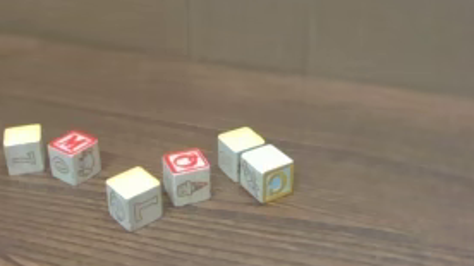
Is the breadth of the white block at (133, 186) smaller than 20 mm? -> No
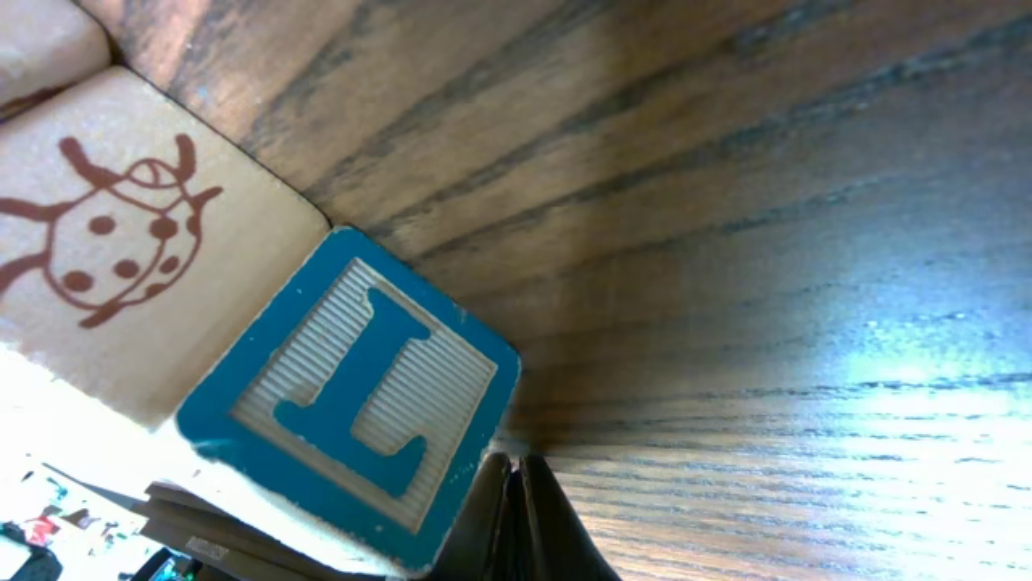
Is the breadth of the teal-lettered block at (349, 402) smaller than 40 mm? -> Yes
